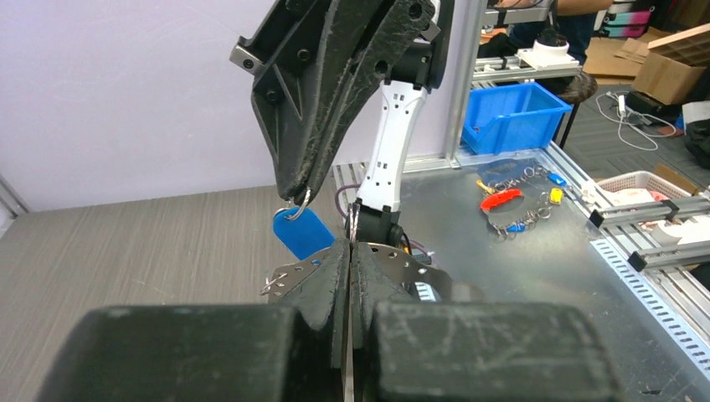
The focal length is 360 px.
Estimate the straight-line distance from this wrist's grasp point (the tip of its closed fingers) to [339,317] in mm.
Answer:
66

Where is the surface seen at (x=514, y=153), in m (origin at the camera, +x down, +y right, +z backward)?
(-0.127, 0.408, -0.921)

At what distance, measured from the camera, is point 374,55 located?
18.1 cm

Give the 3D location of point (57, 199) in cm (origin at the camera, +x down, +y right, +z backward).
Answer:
(-0.8, -68.2, -82.0)

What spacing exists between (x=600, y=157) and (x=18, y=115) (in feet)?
9.257

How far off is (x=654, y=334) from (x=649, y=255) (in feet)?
0.498

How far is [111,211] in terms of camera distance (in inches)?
31.40

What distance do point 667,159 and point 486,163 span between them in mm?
2247

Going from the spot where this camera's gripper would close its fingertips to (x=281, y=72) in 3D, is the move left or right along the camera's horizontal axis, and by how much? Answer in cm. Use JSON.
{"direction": "left", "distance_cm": 3.7}

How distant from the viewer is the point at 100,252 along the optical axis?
70.9 centimetres

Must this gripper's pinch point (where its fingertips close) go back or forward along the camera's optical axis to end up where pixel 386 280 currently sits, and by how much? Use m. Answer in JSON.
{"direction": "back", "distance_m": 0.052}

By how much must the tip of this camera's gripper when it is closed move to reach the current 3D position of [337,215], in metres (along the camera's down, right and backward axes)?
(0.008, -0.034, -0.627)

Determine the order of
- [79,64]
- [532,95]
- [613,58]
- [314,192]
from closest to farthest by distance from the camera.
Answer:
1. [314,192]
2. [79,64]
3. [532,95]
4. [613,58]

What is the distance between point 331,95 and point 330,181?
0.692m

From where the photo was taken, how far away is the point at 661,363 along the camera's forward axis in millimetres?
524

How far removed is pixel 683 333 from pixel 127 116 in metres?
1.054

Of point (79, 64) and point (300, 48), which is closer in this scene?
point (300, 48)

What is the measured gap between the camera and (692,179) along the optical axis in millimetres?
2173

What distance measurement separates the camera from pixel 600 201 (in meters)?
0.771

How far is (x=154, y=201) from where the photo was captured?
0.821 metres

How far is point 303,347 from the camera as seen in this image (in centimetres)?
4.6

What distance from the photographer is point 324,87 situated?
0.170m

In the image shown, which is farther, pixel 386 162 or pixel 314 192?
pixel 386 162

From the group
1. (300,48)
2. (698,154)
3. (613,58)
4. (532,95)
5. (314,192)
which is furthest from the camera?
(613,58)

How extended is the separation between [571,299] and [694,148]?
2647mm

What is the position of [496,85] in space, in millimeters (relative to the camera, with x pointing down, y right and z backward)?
(-407, 486, -1239)

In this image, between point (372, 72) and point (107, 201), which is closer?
point (372, 72)
